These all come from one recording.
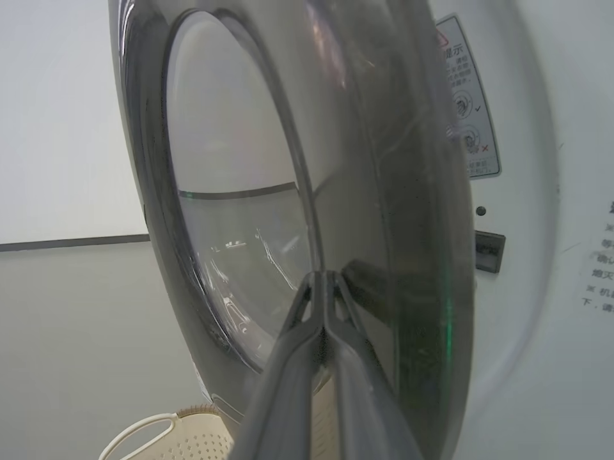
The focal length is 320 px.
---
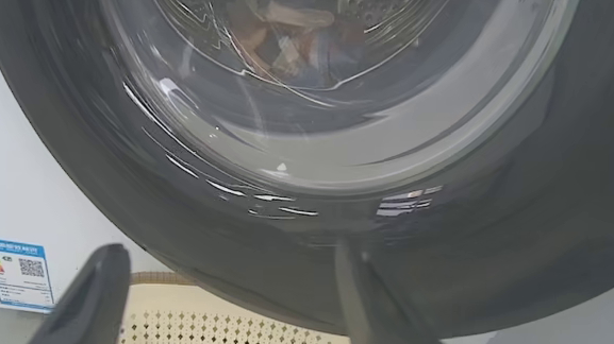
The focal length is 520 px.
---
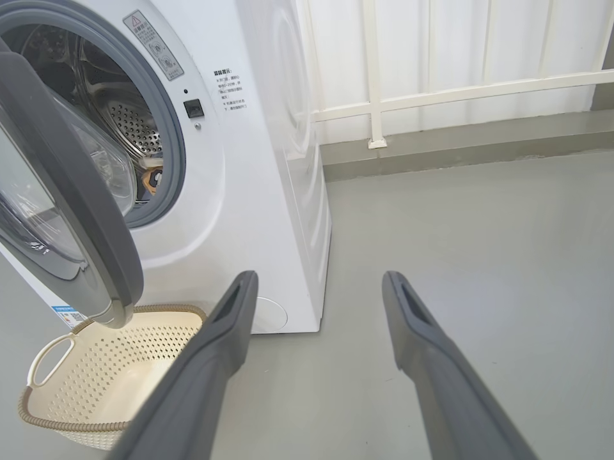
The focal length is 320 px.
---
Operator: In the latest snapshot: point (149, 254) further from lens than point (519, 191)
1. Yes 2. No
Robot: 2
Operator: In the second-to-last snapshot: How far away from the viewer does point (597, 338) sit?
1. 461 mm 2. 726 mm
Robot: 2
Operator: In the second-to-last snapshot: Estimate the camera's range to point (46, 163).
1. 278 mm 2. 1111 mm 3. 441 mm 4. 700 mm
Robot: 3
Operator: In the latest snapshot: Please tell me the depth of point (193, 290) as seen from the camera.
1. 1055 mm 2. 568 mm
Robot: 2
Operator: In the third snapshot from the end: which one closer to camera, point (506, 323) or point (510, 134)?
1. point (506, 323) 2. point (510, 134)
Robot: 2
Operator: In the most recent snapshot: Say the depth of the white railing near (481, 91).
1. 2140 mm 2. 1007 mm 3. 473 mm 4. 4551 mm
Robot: 2
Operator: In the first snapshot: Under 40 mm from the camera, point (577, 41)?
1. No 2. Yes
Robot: 1
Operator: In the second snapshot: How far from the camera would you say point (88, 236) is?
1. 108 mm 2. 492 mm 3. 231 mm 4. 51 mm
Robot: 2
